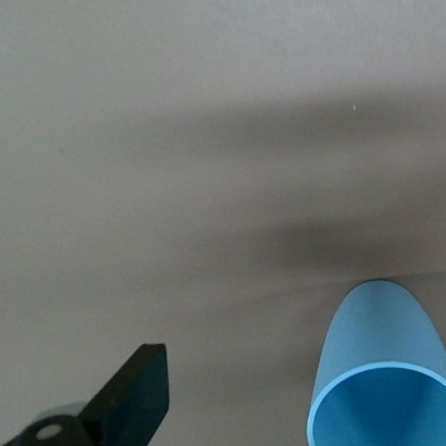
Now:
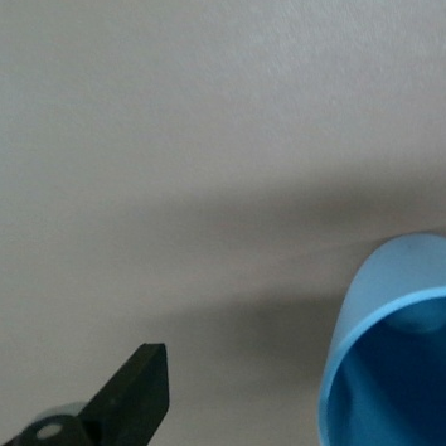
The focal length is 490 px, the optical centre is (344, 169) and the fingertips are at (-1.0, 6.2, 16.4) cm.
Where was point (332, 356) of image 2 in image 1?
[317, 388]
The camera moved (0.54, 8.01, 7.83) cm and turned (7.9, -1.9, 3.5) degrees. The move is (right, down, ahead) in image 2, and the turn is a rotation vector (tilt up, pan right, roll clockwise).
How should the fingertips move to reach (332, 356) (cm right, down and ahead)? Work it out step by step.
Match in image 1: (317, 388)
Lens distortion: small
With the camera's turn undone = (317, 388) rotated by (-7.9, 1.9, -3.5) degrees = (348, 476)
Parallax in y = 476 - 356 = 120 px
Pixels from centre = 476 - 169 = 307 px
Depth = (focal length × move down - pixels from centre × move ahead) / parallax = (490 × 8.01 - 307 × 7.83) / 120 = (3924.9 - 2403.81) / 120 = 1521.09 / 120 = 12.7 cm
Right of the camera = (x - centre x) × depth / focal length = (332 - 344) × 12.7 / 490 = -0.3 cm
Down from the camera = (y - centre y) × depth / focal length = (356 - 169) × 12.7 / 490 = 4.8 cm
Offset = (right, down, depth) - fingertips = (-0.3, 4.8, 12.7) - (-1.0, 6.2, 16.4) = (0.7, -1.4, -3.7) cm
Between the fingers? maybe
